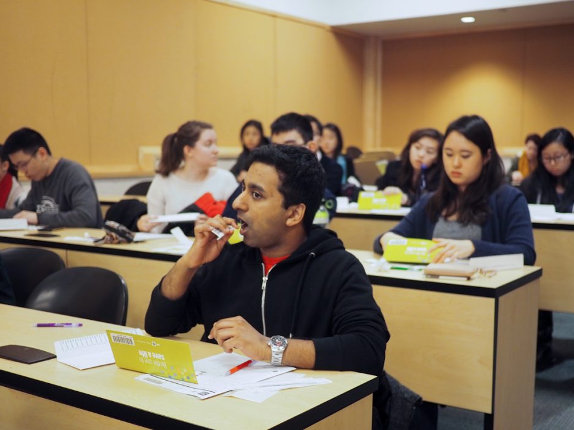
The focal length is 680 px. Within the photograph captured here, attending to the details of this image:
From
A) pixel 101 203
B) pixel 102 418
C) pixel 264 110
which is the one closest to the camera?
pixel 102 418

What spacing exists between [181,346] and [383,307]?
1.42 m

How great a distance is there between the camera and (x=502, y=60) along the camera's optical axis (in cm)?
1051

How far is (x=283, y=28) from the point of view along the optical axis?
9.29m

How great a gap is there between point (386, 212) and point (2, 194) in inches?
109

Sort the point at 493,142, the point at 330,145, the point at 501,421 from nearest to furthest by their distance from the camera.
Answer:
the point at 501,421 < the point at 493,142 < the point at 330,145

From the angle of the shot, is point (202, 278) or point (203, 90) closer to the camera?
point (202, 278)

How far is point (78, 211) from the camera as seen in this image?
4.21 m

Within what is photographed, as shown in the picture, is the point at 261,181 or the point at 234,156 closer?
the point at 261,181

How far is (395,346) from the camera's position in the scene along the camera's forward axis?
269cm

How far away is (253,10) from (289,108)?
1.45 m

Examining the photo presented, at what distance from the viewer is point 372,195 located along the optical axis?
15.4 ft

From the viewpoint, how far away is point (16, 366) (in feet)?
5.36

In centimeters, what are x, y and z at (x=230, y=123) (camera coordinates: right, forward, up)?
(-71, 860, 116)

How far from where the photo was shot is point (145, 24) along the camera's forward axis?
7.38 m

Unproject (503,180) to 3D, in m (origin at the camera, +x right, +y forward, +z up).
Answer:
(0.97, 3.05, 0.16)

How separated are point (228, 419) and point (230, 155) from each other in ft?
24.1

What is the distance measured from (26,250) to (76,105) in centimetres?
394

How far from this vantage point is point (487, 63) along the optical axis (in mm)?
10630

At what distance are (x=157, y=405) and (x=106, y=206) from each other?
4674 mm

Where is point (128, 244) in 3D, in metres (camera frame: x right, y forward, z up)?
(-0.79, 3.40, -0.15)

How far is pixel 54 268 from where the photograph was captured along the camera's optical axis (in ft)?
10.1

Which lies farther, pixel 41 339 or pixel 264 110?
pixel 264 110
